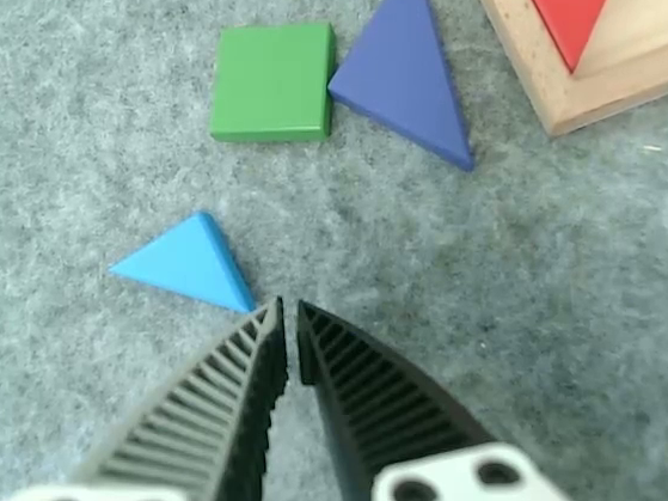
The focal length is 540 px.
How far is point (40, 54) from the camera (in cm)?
18.4
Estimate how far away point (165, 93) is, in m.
0.17
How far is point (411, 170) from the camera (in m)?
0.15
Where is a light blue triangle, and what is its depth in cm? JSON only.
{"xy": [184, 263], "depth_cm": 15.0}
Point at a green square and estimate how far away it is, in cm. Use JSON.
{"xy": [274, 79], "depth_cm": 16.1}
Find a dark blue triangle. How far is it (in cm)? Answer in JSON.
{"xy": [404, 65], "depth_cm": 15.5}
